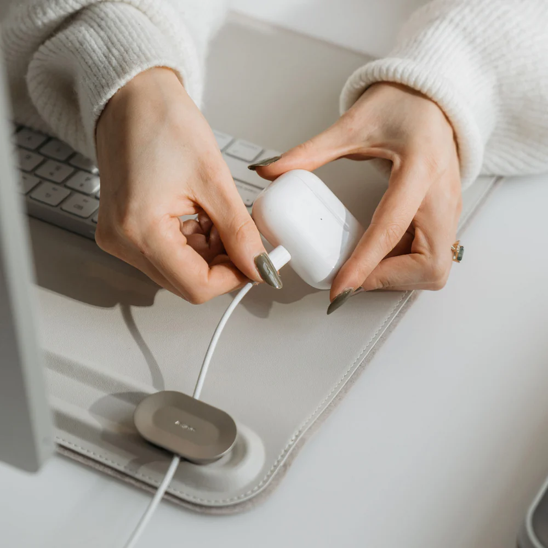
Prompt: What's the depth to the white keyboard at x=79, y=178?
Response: Looks like 56.8 cm.

